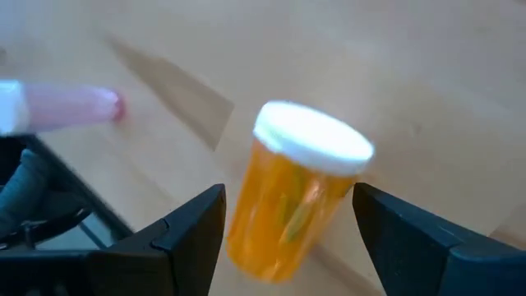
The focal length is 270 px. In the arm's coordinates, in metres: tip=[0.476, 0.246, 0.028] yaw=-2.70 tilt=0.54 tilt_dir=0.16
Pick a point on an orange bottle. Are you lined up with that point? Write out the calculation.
Orange bottle: pixel (311, 153)
Where the gripper would land: (293, 193)
Gap right in the picture ≈ 0.010 m
Gap up in the picture ≈ 0.019 m
Picture right, in the arm's axes = (cos(yaw), sin(yaw)) = (cos(-2.70), sin(-2.70)) = (-0.904, -0.427)
Picture up, in the arm's axes = (-sin(yaw), cos(yaw)) = (0.427, -0.904)
Move = gap right × picture right + gap up × picture up = 0.010 × (-0.904, -0.427) + 0.019 × (0.427, -0.904) = (-0.001, -0.021) m
Goal = tip + move = (0.476, 0.246) + (-0.001, -0.021) = (0.475, 0.225) m
Length of the move = √((-0.001)² + (-0.021)²) = 0.021 m
Lined up (within 0.02 m)? 0.021 ≥ 0.02, so no
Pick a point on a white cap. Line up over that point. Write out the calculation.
White cap: pixel (13, 106)
Where the gripper would land: (293, 193)
Gap right in the picture ≈ -0.136 m
Gap up in the picture ≈ 0.033 m
Picture right, in the arm's axes = (cos(yaw), sin(yaw)) = (cos(-2.70), sin(-2.70)) = (-0.904, -0.427)
Picture up, in the arm's axes = (-sin(yaw), cos(yaw)) = (0.427, -0.904)
Move = gap right × picture right + gap up × picture up = -0.136 × (-0.904, -0.427) + 0.033 × (0.427, -0.904) = (0.137, 0.028) m
Goal = tip + move = (0.476, 0.246) + (0.137, 0.028) = (0.613, 0.274) m
Length of the move = √(0.137² + 0.028²) = 0.140 m
Lined up before the move (within 0.02 m)? 0.140 ≥ 0.02, so no
